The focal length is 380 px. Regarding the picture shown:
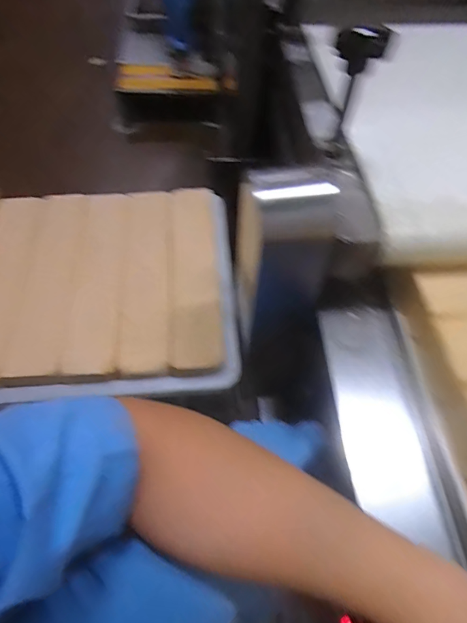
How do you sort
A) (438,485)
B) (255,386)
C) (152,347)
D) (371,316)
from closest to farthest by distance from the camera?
(438,485) < (371,316) < (152,347) < (255,386)

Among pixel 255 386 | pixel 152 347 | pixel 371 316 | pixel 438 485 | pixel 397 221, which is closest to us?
pixel 438 485

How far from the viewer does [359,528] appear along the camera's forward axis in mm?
244

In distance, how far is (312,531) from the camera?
237 millimetres

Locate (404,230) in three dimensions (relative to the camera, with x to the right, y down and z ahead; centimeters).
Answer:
(18.5, -8.8, 42.1)

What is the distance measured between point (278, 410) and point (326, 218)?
1.253 ft

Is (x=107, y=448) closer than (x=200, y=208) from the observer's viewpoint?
Yes

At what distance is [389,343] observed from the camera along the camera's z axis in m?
0.453

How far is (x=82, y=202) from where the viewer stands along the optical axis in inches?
26.45

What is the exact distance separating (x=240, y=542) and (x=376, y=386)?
0.859 ft

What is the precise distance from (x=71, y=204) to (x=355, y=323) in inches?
20.39

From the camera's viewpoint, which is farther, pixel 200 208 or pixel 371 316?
pixel 200 208

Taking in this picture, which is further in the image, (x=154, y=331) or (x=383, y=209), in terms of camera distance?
(x=154, y=331)

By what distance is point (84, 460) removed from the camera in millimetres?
211

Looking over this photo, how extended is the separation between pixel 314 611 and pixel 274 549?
85.1 cm

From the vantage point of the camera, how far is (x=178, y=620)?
26.2cm

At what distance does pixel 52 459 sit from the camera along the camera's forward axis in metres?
0.200

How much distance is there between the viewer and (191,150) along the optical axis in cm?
169.0

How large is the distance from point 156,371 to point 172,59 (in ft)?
7.987

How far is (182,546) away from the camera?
0.731 feet

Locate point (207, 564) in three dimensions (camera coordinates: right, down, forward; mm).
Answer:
(-16, 148, 226)

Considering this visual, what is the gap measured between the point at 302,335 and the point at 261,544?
432 millimetres

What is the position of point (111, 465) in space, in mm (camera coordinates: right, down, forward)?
(-71, 89, 221)
